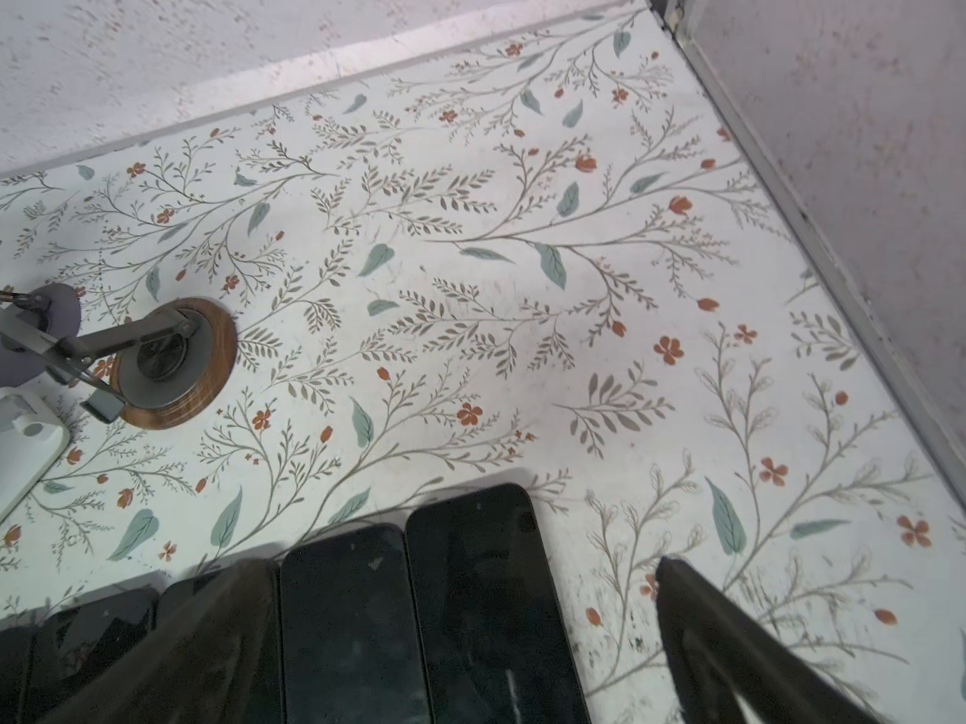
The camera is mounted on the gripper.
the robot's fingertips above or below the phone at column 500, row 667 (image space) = Above
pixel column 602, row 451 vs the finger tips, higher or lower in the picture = Higher
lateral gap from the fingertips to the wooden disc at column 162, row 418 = Left: 0.199 m
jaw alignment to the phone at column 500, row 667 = Right: 0.019 m; down: 0.125 m
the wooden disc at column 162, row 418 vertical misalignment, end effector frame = Down: 0.072 m
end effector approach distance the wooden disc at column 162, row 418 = 0.164 m
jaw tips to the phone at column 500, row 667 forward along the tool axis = 0.047 m
